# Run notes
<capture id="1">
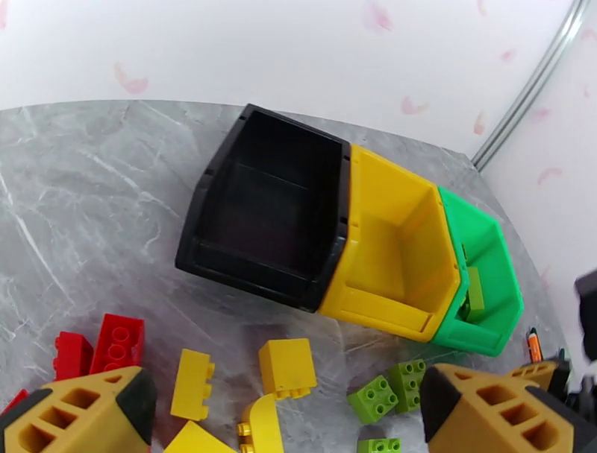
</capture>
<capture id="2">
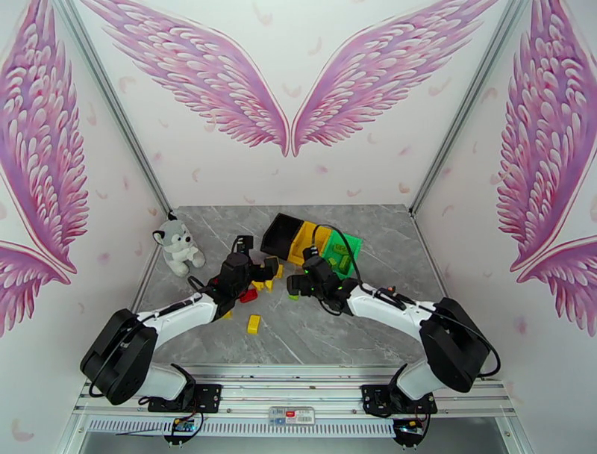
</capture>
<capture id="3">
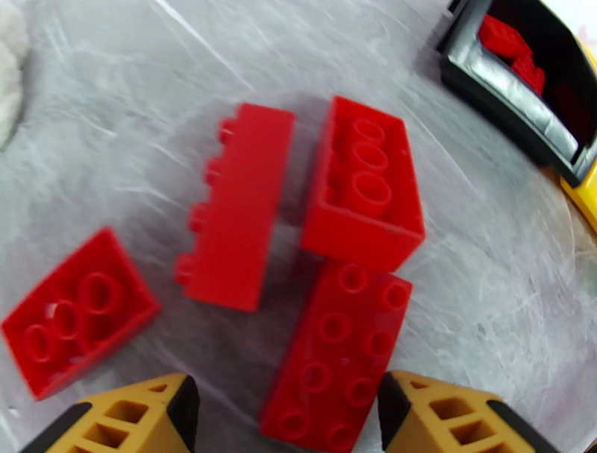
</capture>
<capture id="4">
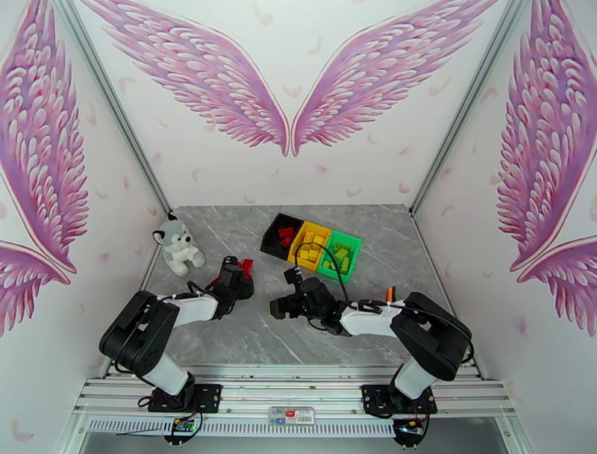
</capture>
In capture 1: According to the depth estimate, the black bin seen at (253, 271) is 24 cm from the camera.
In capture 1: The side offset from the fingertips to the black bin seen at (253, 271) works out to 3 cm left.
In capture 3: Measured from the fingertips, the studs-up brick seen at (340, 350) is 2 cm away.
